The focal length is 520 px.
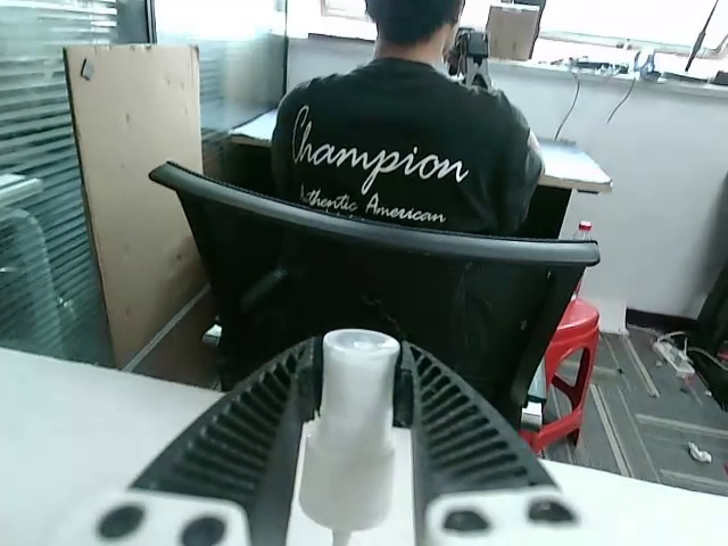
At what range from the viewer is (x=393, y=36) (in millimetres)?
804

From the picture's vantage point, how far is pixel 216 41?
4.977 feet

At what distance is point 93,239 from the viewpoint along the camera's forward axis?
105.3 cm

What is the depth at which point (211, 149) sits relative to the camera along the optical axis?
5.116ft

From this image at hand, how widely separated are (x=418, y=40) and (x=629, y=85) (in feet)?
4.444

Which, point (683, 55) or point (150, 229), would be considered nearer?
point (150, 229)

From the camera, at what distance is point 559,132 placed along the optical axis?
6.304 feet

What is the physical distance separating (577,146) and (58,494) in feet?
6.304

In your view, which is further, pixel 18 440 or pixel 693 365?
pixel 693 365

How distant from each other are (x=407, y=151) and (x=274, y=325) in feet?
1.067

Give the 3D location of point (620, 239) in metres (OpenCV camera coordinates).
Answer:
(1.026, -0.107, 2.029)

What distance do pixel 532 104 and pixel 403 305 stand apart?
1586 mm

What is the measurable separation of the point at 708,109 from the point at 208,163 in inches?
66.80

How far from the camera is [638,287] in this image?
2.097 metres

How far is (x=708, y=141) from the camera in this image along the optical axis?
6.007 feet

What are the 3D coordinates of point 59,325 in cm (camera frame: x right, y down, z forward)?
(-60.0, 11.9, 104.5)

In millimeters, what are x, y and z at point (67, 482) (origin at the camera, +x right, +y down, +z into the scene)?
(-236, 175, 420)

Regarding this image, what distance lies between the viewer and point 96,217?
1051 mm

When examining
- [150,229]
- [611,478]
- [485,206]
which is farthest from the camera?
[150,229]

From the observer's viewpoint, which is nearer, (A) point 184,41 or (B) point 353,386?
(B) point 353,386

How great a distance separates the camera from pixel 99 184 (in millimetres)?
1049

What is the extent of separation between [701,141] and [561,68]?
560 millimetres

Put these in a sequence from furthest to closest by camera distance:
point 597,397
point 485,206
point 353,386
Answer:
1. point 597,397
2. point 485,206
3. point 353,386
